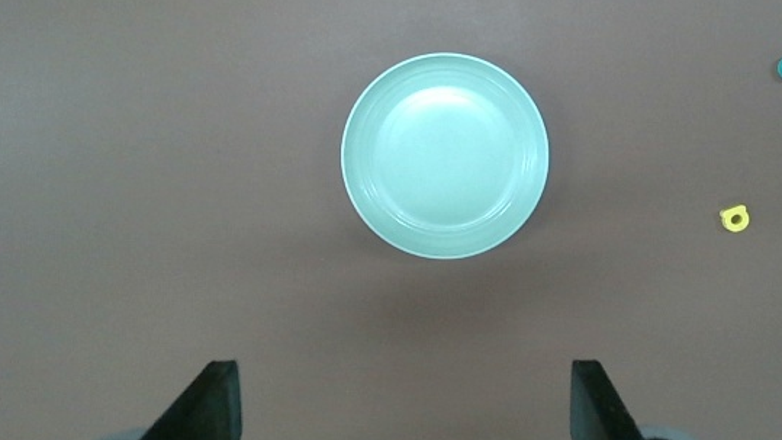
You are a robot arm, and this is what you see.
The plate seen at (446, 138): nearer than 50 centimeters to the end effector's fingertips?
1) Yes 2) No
1

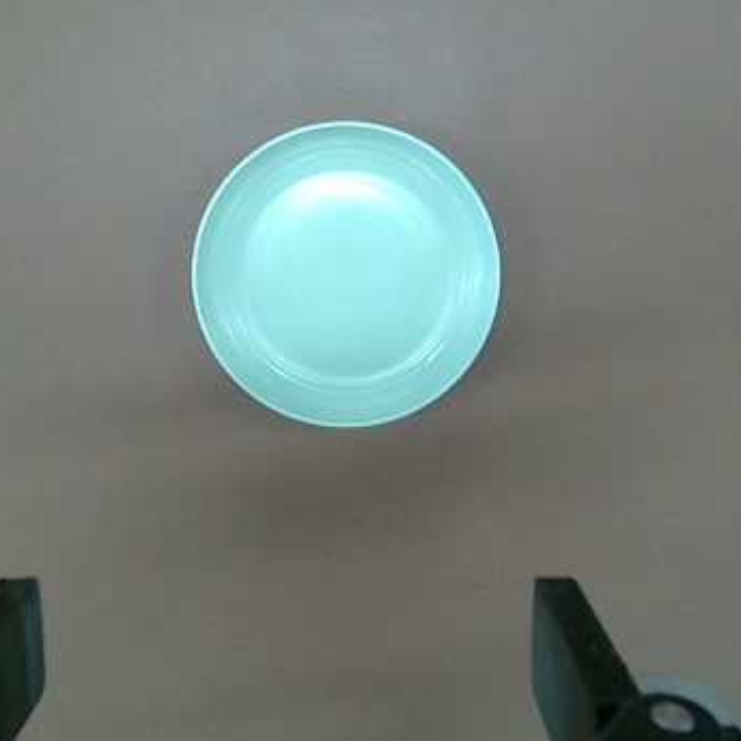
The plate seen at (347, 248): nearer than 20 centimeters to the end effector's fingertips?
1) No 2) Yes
1

